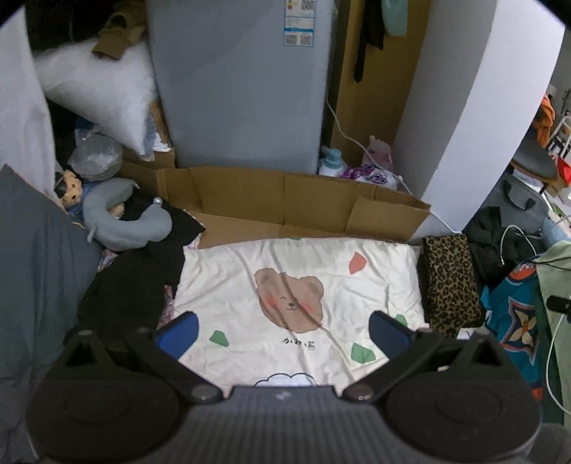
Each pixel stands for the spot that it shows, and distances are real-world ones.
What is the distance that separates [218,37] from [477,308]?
104.8 centimetres

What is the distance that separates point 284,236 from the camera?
88.3 cm

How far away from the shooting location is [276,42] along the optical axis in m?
0.46

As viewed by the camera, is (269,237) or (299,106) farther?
(269,237)

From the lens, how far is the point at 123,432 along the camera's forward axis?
38 millimetres

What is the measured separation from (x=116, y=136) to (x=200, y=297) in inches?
20.95

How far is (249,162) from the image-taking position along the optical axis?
77.4 cm

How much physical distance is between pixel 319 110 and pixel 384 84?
0.32 m

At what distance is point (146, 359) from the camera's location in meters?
0.07

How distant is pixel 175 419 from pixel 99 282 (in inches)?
29.10

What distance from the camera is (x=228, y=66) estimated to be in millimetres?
516

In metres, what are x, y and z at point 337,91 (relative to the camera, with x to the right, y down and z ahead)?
(0.183, -0.548, 0.772)

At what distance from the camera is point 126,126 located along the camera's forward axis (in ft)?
1.82

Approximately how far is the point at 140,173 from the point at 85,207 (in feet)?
0.72

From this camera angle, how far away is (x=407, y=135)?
2.556ft

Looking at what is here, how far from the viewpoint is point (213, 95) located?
0.59 m

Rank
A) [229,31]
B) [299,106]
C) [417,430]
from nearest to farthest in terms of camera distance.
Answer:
[417,430]
[229,31]
[299,106]

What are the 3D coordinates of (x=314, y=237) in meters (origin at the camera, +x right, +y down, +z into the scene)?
(0.102, -0.046, 0.881)

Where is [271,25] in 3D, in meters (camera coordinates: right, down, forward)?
(-0.029, -0.493, 0.418)

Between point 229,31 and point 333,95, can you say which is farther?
point 333,95

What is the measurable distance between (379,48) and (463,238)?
0.69 m

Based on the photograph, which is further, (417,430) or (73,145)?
(73,145)

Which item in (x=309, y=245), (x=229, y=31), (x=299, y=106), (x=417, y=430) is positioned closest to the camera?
(x=417, y=430)
